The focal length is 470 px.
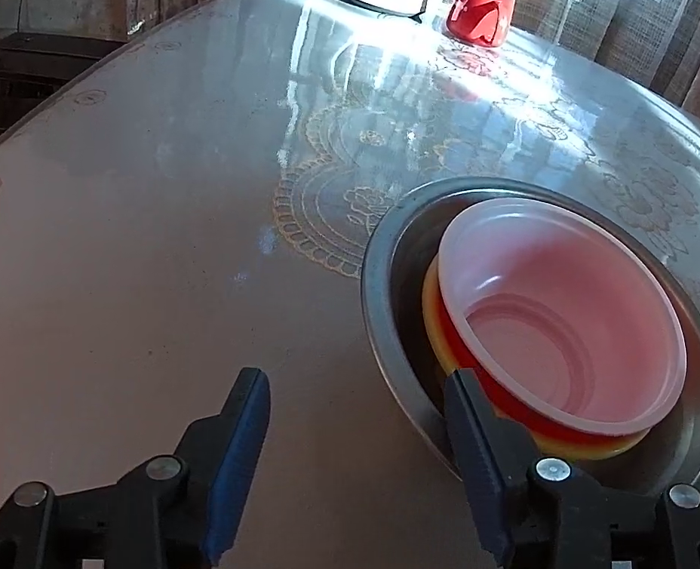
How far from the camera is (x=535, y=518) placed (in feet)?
0.230

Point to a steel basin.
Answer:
(393, 274)

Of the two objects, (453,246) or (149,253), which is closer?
(453,246)

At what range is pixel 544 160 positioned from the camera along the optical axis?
1.210ft

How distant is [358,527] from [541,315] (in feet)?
0.411

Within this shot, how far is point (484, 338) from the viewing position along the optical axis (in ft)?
0.641

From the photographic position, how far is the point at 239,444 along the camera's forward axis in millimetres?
89

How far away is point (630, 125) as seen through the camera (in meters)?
0.528

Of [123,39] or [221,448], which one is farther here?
[123,39]

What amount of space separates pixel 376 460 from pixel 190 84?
0.306 meters

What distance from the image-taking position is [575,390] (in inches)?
7.31

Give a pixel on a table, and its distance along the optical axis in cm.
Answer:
(118, 259), 20.0 cm

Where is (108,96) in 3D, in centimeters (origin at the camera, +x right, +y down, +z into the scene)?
(-18.2, -13.7, 29.2)

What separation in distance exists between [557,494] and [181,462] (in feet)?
0.222

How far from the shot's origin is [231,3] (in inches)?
19.37

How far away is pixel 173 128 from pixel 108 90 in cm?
8.5

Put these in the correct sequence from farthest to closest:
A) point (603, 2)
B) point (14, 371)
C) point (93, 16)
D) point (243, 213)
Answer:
point (93, 16) > point (603, 2) > point (243, 213) > point (14, 371)

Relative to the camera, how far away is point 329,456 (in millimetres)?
163

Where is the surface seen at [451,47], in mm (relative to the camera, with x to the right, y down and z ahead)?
(131, -304, 533)
